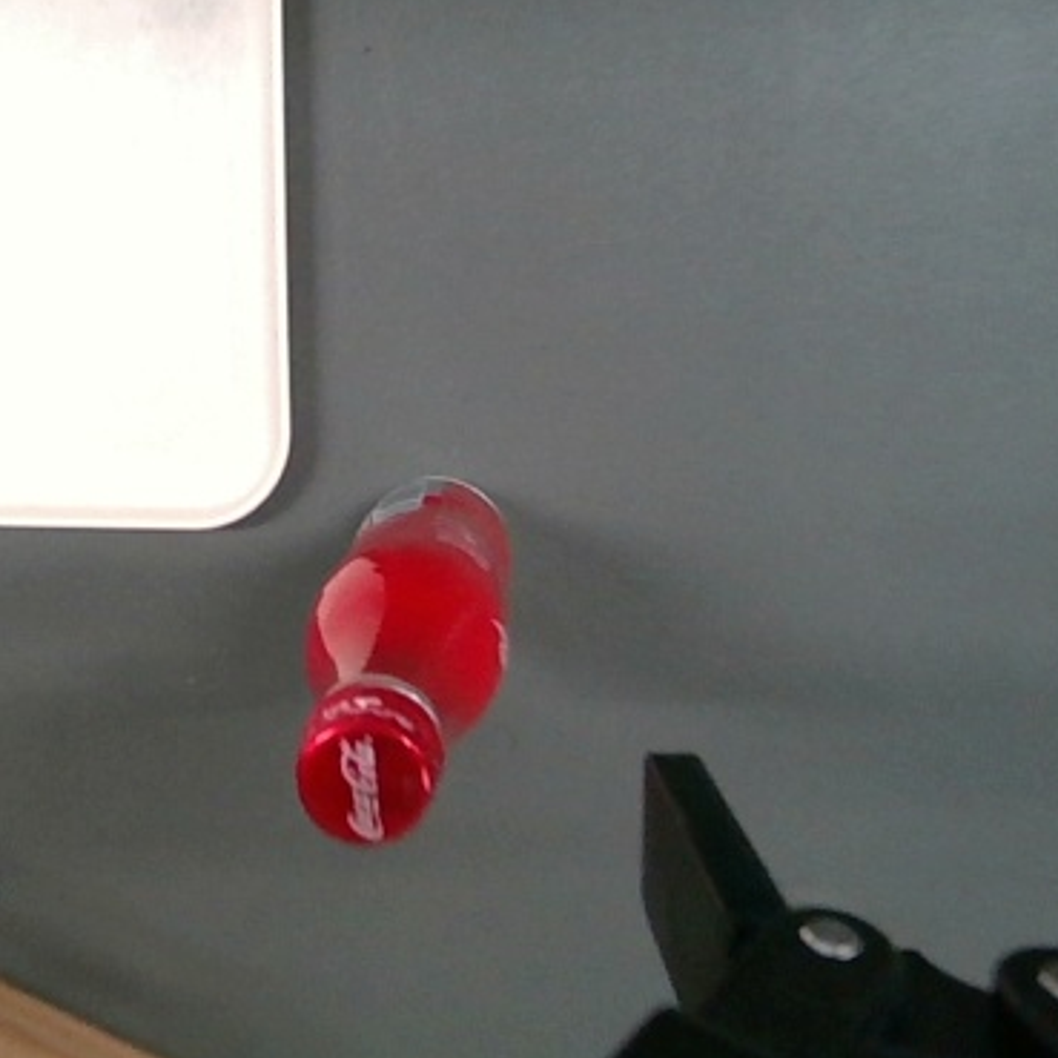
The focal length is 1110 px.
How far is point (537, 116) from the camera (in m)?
0.373
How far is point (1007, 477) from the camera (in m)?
0.369
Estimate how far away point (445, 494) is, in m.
0.364
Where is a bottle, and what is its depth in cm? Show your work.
Location: (408, 640)
Edge pixels: (306, 653), (504, 668)
Size in pixels = √((504 - 306)² + (668 - 653)²) = 199 px
Real size ≈ 5.0 cm
Depth = focal length × real size / size in pixels = 1110 × 5.0 / 199 = 27.9 cm
